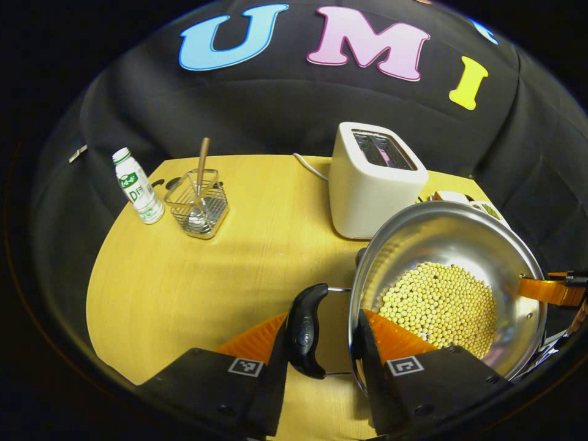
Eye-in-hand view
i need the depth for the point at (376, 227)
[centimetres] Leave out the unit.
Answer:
31.5
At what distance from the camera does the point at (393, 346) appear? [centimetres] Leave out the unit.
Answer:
7.4
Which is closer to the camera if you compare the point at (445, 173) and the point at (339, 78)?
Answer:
point at (339, 78)
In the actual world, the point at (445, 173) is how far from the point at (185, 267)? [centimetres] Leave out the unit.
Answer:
101.3
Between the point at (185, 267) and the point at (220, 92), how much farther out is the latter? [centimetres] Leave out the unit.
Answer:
14.4
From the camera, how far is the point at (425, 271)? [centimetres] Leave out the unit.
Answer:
19.3
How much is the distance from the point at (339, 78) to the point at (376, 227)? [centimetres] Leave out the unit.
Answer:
50.3
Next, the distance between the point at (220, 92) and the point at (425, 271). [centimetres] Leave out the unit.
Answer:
70.8
